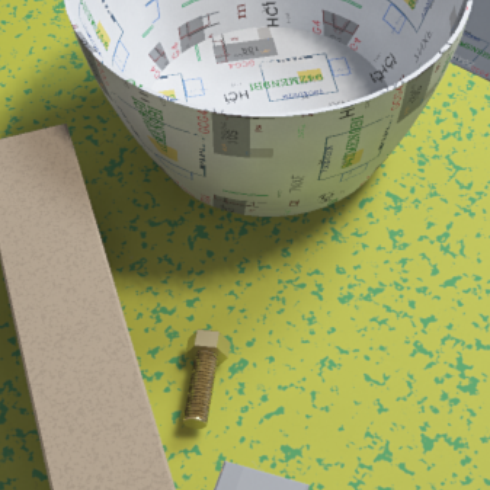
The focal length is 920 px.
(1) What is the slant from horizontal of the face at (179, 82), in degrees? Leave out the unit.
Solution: 0
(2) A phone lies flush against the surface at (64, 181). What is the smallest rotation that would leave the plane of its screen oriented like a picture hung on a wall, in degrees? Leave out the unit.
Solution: 90
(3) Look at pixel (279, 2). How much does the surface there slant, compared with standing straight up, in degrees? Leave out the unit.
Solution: 21
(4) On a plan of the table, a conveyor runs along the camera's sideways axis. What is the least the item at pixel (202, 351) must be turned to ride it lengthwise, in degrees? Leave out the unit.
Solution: 83
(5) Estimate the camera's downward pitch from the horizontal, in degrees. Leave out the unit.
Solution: 53
